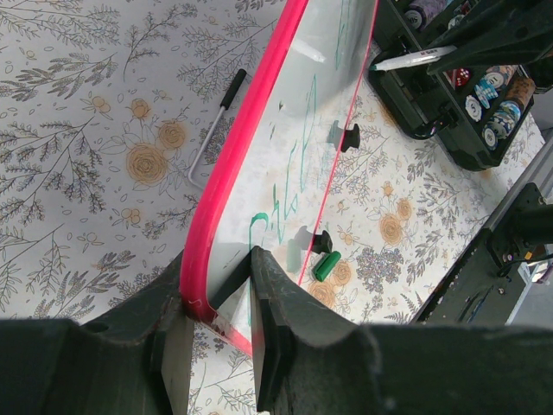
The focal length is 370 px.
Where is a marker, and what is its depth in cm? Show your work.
Location: (425, 56)
Opposite edges: (374, 69), (456, 49)
Apparent size = √((456 − 374)² + (69 − 49)²) = 84 px
Physical size ≈ 7.0 cm
Distance from the camera = focal length × physical size ÷ apparent size = 370 × 7.0 ÷ 84 = 30.8 cm
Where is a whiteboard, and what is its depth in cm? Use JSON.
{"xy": [250, 222], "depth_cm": 13.0}
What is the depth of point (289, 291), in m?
0.097
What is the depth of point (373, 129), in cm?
50.6
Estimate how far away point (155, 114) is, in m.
0.365
